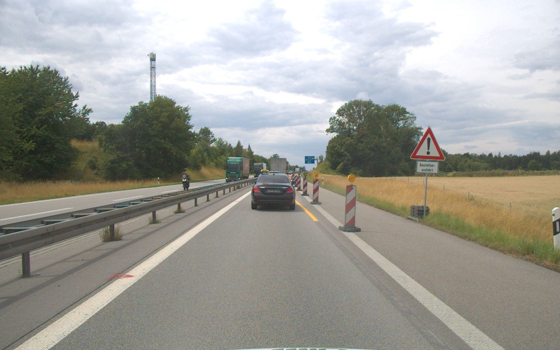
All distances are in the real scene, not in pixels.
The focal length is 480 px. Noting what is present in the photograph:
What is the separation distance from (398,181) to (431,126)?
40012 mm

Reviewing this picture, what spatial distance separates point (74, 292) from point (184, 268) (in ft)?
6.06

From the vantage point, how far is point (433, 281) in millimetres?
6936

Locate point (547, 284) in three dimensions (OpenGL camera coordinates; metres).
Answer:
(3.78, -1.47, -6.71)

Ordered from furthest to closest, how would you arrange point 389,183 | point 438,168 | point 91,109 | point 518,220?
point 91,109 → point 389,183 → point 518,220 → point 438,168

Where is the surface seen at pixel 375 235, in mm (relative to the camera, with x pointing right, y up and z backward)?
(2398, -1450, -11948)

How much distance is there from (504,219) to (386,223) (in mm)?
14574

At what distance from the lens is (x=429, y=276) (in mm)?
7176

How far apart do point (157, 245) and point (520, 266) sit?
22.7ft

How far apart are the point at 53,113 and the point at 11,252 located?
6048cm

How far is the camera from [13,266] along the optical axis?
8.86m

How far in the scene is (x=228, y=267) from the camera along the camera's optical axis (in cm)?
769

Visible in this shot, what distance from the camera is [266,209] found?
19.6 m

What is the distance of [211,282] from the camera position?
21.9 ft

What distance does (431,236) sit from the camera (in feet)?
38.9

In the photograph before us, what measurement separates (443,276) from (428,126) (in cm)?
938

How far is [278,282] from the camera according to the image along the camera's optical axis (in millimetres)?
6672

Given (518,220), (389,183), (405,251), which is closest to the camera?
(405,251)

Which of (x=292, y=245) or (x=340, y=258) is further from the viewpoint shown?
(x=292, y=245)

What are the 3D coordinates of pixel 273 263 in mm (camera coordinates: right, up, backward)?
(-105, -1424, -8096)

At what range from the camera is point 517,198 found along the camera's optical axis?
1658 inches

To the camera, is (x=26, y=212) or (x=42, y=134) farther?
(x=42, y=134)
